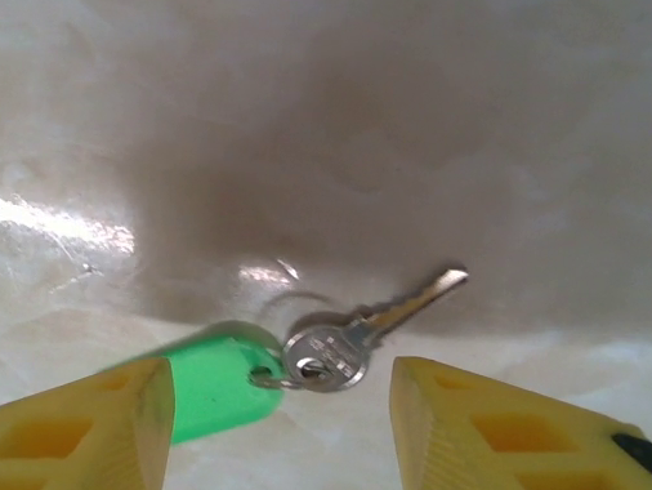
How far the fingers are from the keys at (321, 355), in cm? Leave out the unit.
1.5
